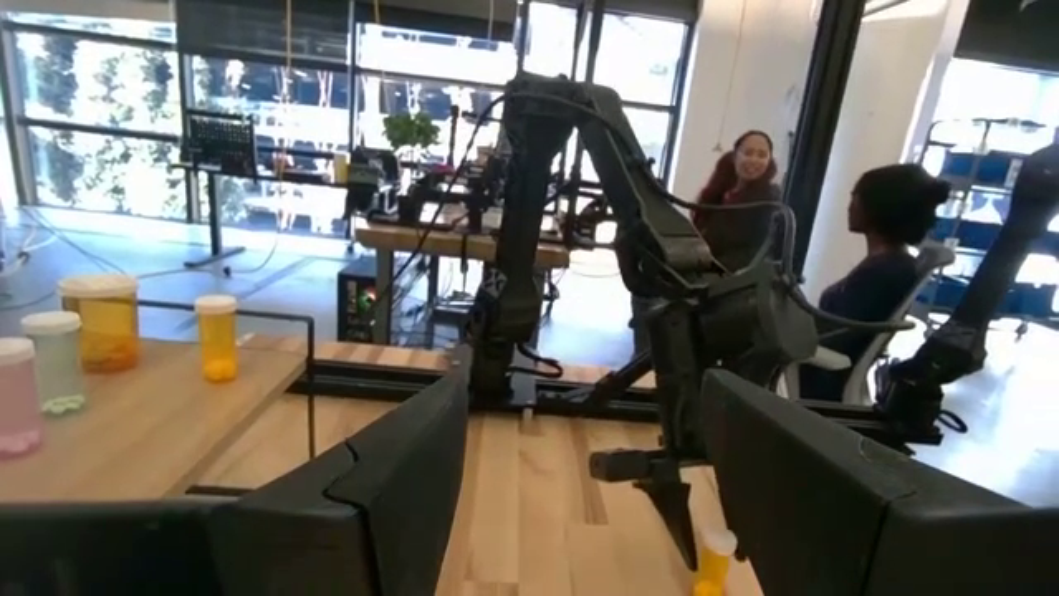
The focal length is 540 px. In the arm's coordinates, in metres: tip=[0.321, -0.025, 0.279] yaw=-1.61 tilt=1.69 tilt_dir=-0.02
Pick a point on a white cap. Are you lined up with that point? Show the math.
White cap: pixel (45, 323)
Where the gripper would land if lowered vertically: below the image
Error right in the image ≈ -0.297 m
Error up in the image ≈ 0.203 m
Image right, in the arm's axes = (cos(yaw), sin(yaw)) = (cos(-1.61), sin(-1.61)) = (-0.039, -0.999)
Image up, in the arm's axes = (-sin(yaw), cos(yaw)) = (0.999, -0.039)
Move = error right × image right + error up × image up = -0.297 × (-0.039, -0.999) + 0.203 × (0.999, -0.039) = (0.214, 0.289) m
Target = tip + move = (0.321, -0.025) + (0.214, 0.289) = (0.535, 0.264) m
Length of the move = √(0.214² + 0.289²) = 0.360 m
Lined up (within 0.02 m)? 0.360 ≥ 0.02, so no
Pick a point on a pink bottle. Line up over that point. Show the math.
Pink bottle: pixel (20, 406)
Where the gripper would land if lowered vertically: below the image
Error right in the image ≈ -0.280 m
Error up in the image ≈ 0.165 m
Image right, in the arm's axes = (cos(yaw), sin(yaw)) = (cos(-1.61), sin(-1.61)) = (-0.039, -0.999)
Image up, in the arm's axes = (-sin(yaw), cos(yaw)) = (0.999, -0.039)
Move = error right × image right + error up × image up = -0.280 × (-0.039, -0.999) + 0.165 × (0.999, -0.039) = (0.176, 0.273) m
Target = tip + move = (0.321, -0.025) + (0.176, 0.273) = (0.497, 0.248) m
Length of the move = √(0.176² + 0.273²) = 0.325 m
Lined up before the move (within 0.02 m)? 0.325 ≥ 0.02, so no
